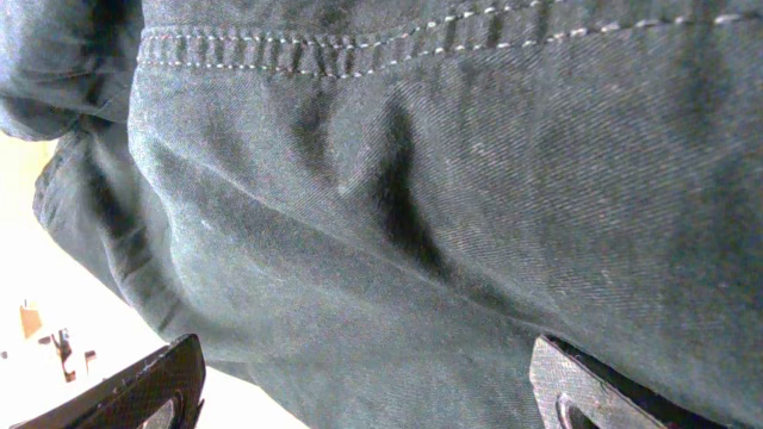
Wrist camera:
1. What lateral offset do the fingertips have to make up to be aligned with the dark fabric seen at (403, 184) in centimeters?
right: 0.6 centimeters
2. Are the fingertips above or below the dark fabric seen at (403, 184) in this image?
below
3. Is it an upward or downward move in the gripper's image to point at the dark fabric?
up
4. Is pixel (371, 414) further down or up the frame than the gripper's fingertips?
down
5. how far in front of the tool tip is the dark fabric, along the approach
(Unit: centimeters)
approx. 1.0 centimeters
